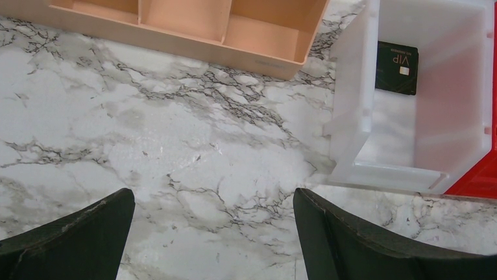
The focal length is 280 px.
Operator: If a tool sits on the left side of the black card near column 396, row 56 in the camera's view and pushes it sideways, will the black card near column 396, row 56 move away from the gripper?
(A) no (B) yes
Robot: (B) yes
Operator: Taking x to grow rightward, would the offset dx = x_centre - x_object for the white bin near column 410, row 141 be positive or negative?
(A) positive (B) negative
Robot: (B) negative
